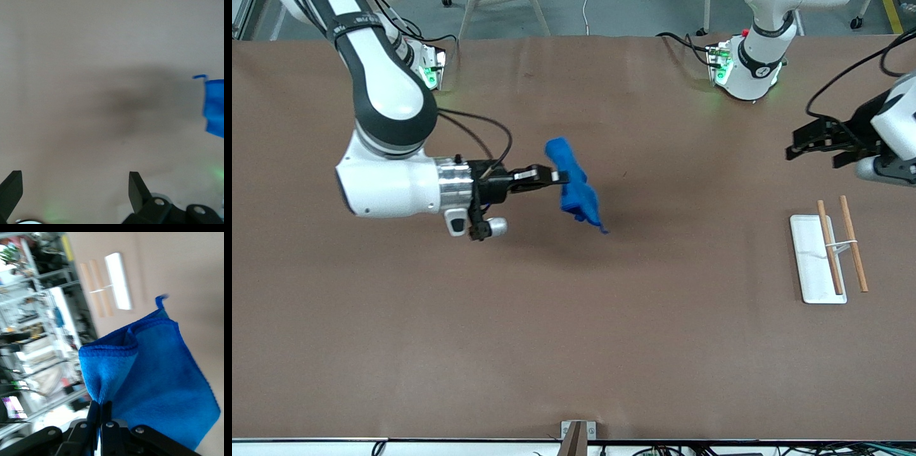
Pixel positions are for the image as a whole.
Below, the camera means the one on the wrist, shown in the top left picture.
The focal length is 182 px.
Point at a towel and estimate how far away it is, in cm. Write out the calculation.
Location: (220, 108)
Edge pixels: (213, 80), (213, 134)
Size in the image = 134 - 80 = 54 px
True size ≈ 13.8 cm
Distance = focal length * true size / size in the image = 182 * 13.8 / 54 = 46.5 cm
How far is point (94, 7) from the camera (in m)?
0.523
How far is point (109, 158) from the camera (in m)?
0.671
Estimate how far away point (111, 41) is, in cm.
56.2
